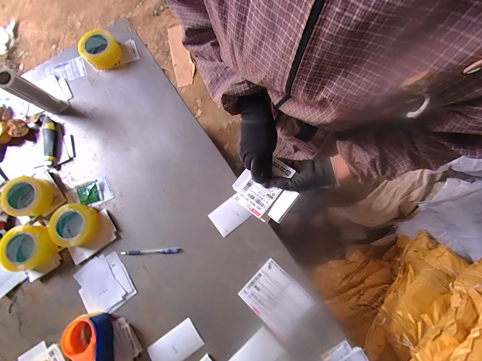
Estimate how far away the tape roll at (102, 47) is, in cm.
69.8
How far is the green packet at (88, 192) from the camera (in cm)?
64.1
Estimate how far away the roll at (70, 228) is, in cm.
60.0
